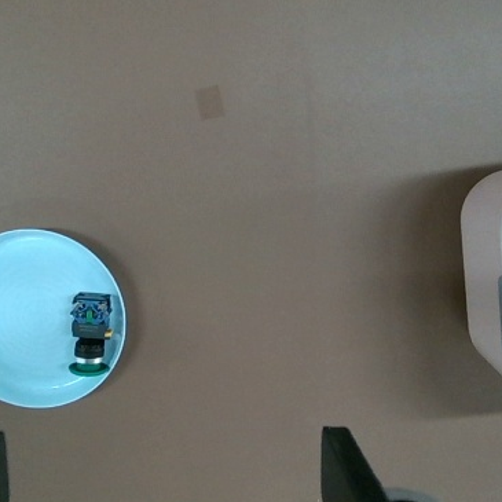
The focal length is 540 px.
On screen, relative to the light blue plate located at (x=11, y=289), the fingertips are lower.
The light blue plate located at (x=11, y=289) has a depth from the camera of 544 millimetres.
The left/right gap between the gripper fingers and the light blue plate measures 184 millimetres to the left.
